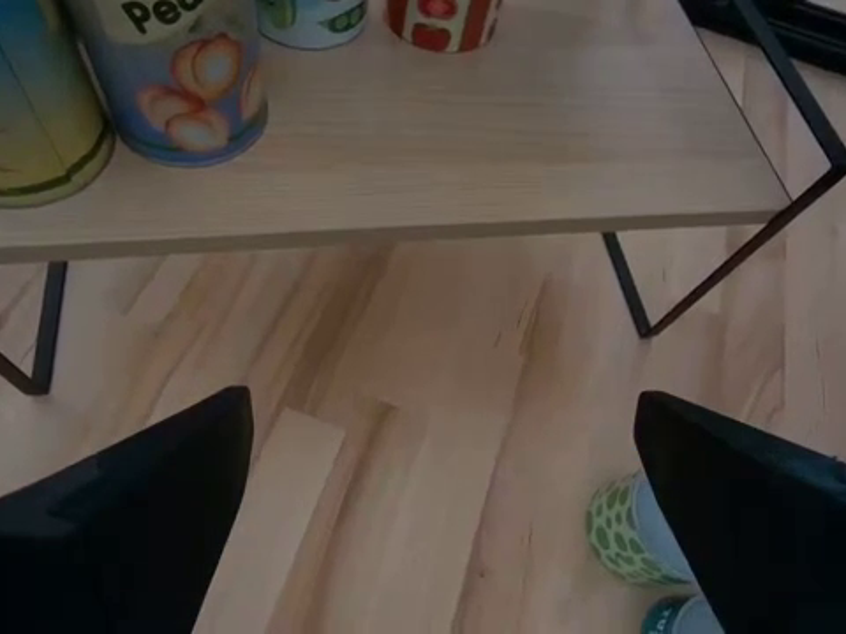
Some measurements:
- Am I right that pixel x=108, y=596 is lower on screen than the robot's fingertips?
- Yes.
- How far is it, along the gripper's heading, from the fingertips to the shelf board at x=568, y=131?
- Looks like 20.5cm.
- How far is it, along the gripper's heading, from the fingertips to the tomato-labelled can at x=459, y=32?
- Looks like 23.2cm.
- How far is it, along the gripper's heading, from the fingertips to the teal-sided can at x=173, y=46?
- Looks like 12.0cm.
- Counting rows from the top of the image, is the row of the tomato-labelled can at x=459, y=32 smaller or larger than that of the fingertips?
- The row number is smaller for the tomato-labelled can at x=459, y=32.
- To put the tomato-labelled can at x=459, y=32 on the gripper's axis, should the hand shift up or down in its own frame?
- Go up.
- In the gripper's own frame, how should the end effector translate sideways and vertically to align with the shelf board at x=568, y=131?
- It's 7.1cm right and 4.8cm up in the gripper's frame.
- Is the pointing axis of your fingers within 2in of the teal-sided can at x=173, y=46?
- No
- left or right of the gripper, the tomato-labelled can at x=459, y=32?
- Right, as far as I can tell.
